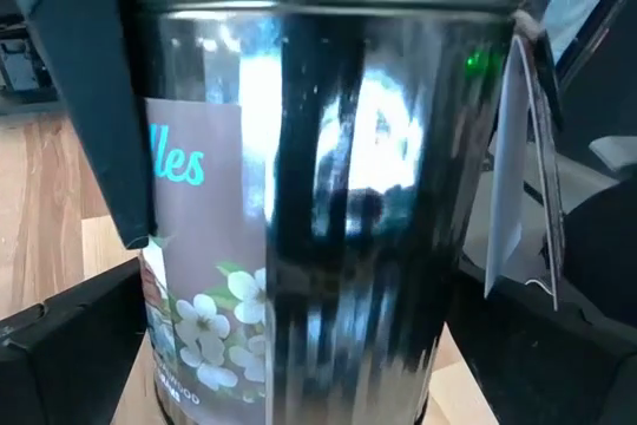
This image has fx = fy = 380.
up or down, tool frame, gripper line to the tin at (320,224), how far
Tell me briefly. That's 33 mm up, gripper frame.
